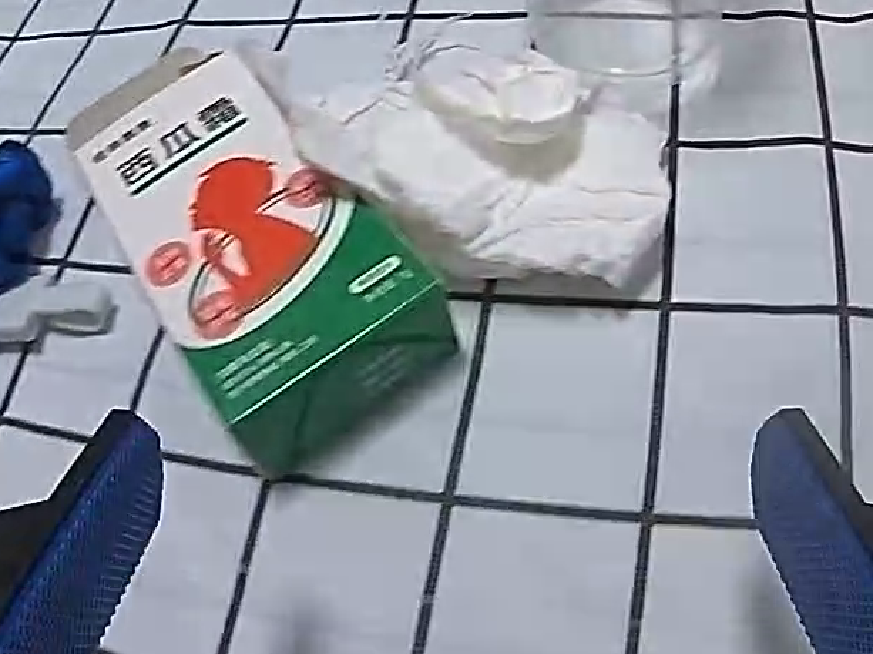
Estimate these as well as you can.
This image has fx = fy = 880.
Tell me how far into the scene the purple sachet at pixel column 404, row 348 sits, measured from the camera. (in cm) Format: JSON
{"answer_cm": null}
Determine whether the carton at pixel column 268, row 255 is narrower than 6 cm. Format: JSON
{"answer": true}
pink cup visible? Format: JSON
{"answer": false}
